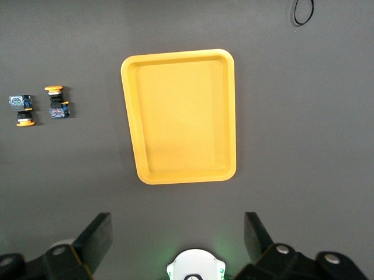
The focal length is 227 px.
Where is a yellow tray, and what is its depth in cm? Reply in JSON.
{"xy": [181, 116], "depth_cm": 58.9}
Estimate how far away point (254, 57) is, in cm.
54.2
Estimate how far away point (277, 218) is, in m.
0.676
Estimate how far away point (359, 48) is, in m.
0.527
